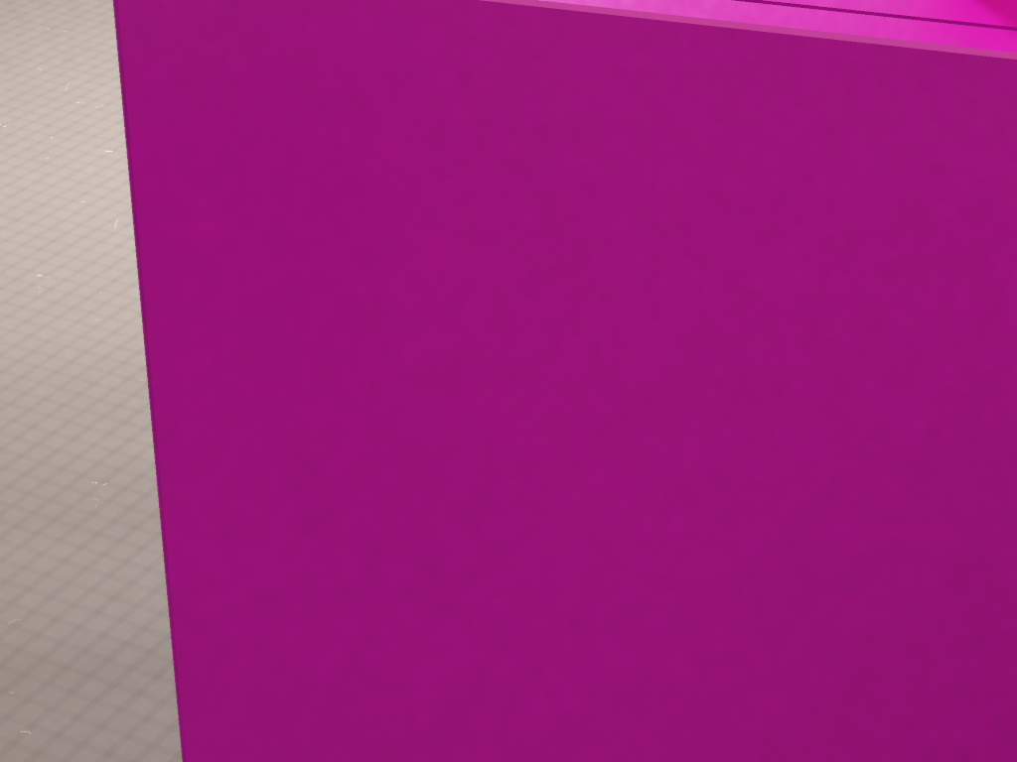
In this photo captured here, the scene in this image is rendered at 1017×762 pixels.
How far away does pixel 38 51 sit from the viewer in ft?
5.854

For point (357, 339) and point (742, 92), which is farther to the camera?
point (357, 339)

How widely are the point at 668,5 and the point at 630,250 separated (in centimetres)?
5.3

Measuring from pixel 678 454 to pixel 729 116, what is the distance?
8.1 cm

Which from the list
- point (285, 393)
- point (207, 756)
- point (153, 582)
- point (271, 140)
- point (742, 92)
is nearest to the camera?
point (742, 92)

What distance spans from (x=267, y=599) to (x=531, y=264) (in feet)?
0.400

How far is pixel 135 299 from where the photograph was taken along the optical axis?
139.3 centimetres

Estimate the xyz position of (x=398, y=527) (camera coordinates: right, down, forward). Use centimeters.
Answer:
(-2.6, 3.4, 50.3)

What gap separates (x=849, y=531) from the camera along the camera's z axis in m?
0.465

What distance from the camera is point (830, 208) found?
431 millimetres

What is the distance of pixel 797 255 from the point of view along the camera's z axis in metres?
0.438

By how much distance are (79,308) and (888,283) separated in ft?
3.317

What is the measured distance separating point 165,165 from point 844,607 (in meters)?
0.180

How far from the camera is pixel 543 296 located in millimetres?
461

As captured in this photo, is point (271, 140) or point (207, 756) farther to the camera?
point (207, 756)

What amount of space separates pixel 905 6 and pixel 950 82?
0.025 metres

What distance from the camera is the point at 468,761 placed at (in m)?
0.531

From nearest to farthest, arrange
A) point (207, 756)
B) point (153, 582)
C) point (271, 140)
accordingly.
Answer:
point (271, 140) < point (207, 756) < point (153, 582)

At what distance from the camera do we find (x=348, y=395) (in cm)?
48.9

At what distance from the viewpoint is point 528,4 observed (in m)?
0.430

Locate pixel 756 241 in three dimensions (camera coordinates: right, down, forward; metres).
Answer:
(0.051, -0.029, 0.439)

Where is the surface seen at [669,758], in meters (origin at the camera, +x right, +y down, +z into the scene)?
(0.038, 0.090, 0.511)
